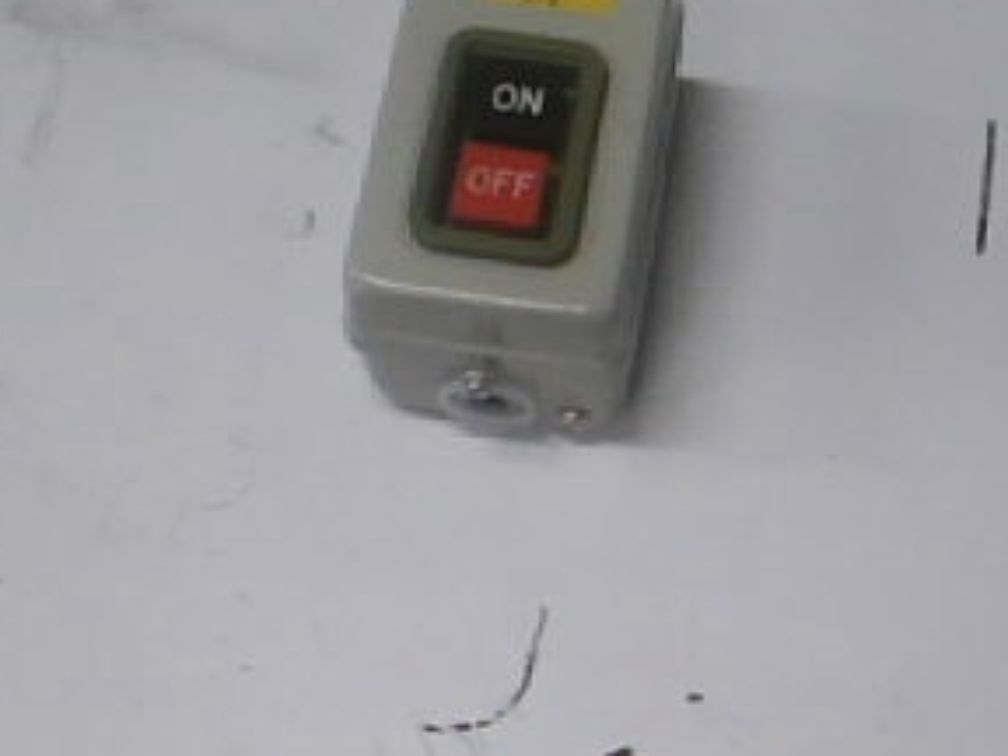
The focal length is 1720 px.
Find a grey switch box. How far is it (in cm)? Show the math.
Pixel: (516, 173)
Endpoints: (368, 158), (659, 199)
Apparent span = sqrt((659 - 368)^2 + (199 - 158)^2) = 294 px
Physical span ≈ 5.9 cm
Distance from the camera = focal length * physical span / apparent span = 1720 * 5.9 / 294 = 34.5 cm
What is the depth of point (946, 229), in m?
0.40
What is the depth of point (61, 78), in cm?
41.2
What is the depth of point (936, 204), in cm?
40.4
